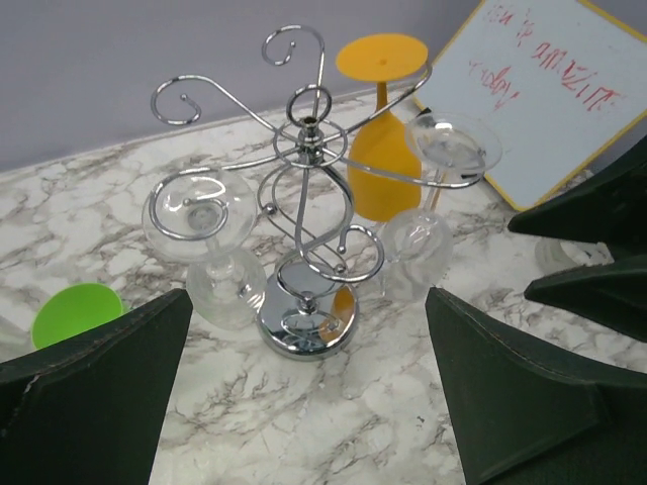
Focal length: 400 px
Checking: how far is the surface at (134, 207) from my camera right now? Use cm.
Around 65.4cm
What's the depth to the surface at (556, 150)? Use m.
Around 0.617m
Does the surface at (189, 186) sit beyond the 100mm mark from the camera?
Yes
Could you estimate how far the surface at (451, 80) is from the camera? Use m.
Around 0.745m
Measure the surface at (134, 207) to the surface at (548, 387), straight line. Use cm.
Around 69.2cm
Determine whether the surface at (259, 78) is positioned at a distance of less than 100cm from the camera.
Yes
